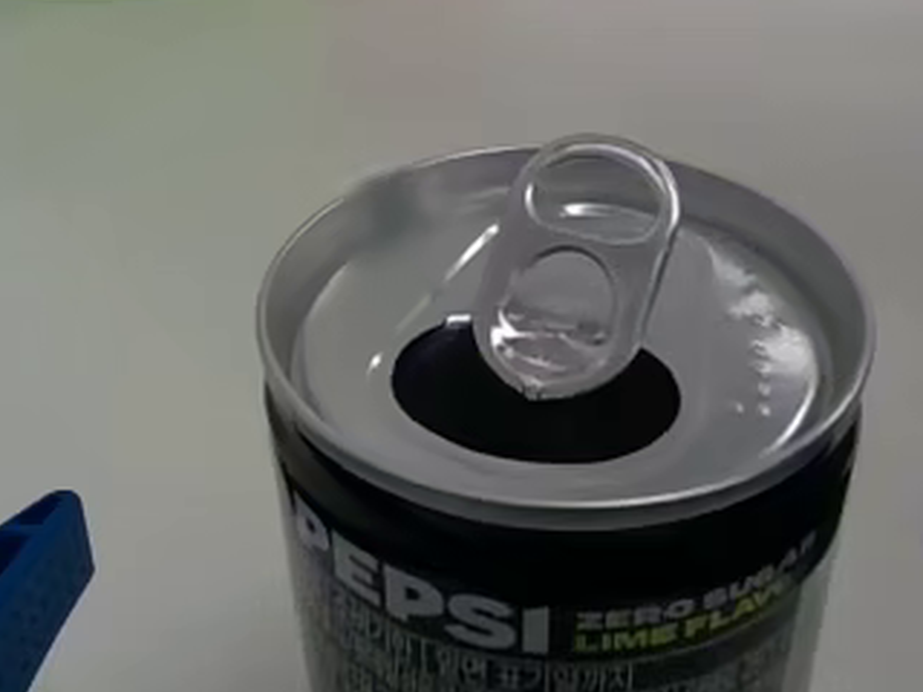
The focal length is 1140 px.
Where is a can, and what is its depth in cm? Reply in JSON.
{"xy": [563, 514], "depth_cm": 7.9}
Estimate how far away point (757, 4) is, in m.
0.445
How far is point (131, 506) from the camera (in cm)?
21.5
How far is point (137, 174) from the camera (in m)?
0.329
